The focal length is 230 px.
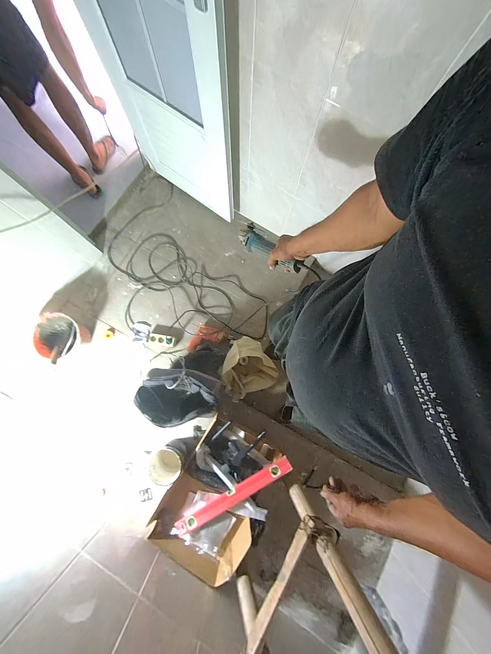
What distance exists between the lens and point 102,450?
1.111 metres

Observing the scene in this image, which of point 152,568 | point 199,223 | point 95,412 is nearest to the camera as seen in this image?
point 152,568

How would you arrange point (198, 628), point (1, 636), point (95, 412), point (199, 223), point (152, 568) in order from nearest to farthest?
point (1, 636)
point (198, 628)
point (152, 568)
point (95, 412)
point (199, 223)

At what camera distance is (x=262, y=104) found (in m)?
0.795

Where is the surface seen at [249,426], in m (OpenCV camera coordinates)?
(0.023, 0.521, 1.207)

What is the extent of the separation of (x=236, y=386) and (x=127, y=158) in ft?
4.840

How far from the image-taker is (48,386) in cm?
118.7

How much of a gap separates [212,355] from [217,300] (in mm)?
342

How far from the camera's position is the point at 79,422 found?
1.122 metres

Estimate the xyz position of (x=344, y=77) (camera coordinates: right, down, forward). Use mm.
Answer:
(272, -689, 634)

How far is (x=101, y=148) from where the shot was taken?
135.9cm

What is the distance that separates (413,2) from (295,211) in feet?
2.205

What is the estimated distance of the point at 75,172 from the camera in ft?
4.381

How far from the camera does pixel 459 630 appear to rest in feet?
2.560

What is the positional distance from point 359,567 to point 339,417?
140.5 centimetres

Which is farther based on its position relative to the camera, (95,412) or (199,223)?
(199,223)

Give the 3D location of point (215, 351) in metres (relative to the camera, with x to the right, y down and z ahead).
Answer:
(-0.159, 0.126, 1.199)

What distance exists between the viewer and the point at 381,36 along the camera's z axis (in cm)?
56.3

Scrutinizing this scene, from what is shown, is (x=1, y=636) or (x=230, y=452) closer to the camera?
(x=1, y=636)

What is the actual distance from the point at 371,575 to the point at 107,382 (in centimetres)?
163.1

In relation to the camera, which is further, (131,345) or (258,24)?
(131,345)

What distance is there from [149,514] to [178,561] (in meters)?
0.229

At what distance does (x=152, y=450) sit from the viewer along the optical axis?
119.6 centimetres
